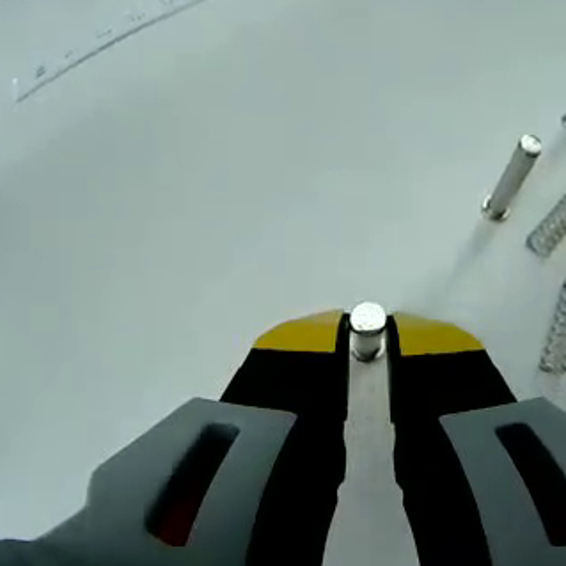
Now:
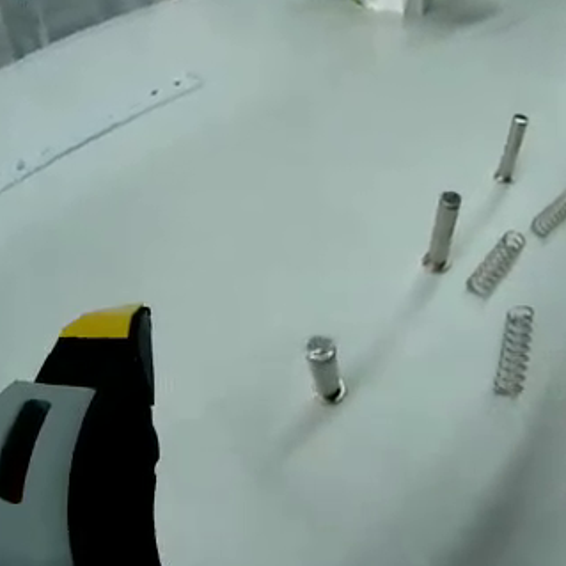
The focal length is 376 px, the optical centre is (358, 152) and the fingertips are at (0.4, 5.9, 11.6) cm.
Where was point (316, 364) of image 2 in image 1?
[360, 334]
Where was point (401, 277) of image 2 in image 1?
[458, 223]
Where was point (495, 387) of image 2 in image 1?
[542, 364]
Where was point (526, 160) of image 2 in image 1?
out of view
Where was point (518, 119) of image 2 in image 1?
out of view
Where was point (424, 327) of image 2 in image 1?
[478, 284]
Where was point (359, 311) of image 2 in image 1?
[408, 258]
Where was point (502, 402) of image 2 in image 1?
[547, 382]
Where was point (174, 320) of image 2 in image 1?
[204, 250]
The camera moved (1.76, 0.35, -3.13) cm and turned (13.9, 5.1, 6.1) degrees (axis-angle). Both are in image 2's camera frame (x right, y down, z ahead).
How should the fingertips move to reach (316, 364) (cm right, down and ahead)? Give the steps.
Match in image 1: (360, 334)
Lens distortion: too large to triangulate
Depth by eye: about 12.6 cm
Right of the camera: about -1.6 cm
Down from the camera: about 8.1 cm
Offset = (right, down, depth) - fingertips = (-1.6, 8.1, 12.6) - (0.4, 5.9, 11.6) = (-2.0, 2.2, 1.0) cm
Between the fingers? no
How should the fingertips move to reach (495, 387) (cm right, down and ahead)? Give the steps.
Match in image 1: (542, 364)
Lens distortion: too large to triangulate
Depth by eye: about 15.9 cm
Right of the camera: about 7.2 cm
Down from the camera: about 12.3 cm
Offset = (right, down, depth) - fingertips = (7.2, 12.3, 15.9) - (0.4, 5.9, 11.6) = (6.8, 6.4, 4.3) cm
Between the fingers? no
